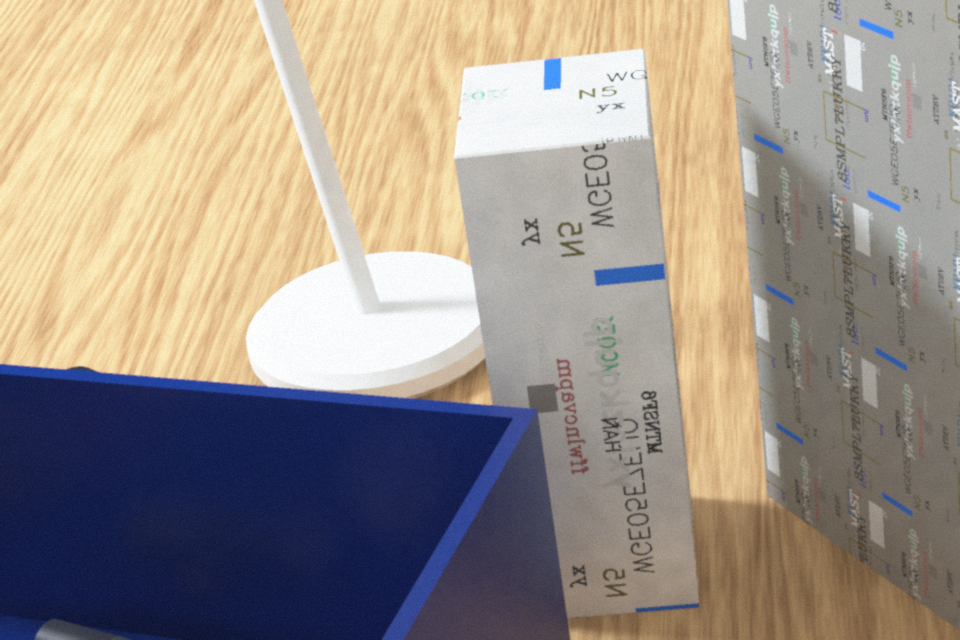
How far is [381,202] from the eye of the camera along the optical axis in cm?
113.1

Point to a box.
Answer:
[583,315]

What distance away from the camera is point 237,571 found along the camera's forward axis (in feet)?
2.611

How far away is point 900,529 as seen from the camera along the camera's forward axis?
78.2cm

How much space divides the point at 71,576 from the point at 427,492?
0.168 metres

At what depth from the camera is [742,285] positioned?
1006 millimetres

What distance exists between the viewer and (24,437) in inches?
31.40

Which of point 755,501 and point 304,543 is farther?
point 755,501

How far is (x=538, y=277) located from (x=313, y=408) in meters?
0.090

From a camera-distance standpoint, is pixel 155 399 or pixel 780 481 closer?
pixel 155 399

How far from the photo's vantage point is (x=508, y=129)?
72.5 cm

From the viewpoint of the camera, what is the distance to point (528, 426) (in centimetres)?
70.8

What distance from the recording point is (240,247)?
110.8cm

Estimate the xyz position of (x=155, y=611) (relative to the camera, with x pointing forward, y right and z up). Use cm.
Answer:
(82.3, -12.4, -11.2)

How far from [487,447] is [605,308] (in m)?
0.064

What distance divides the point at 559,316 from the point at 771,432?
0.446 ft

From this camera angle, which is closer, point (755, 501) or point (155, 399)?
point (155, 399)

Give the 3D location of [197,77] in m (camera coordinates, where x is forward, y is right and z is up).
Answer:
(1.310, -0.172, 0.148)
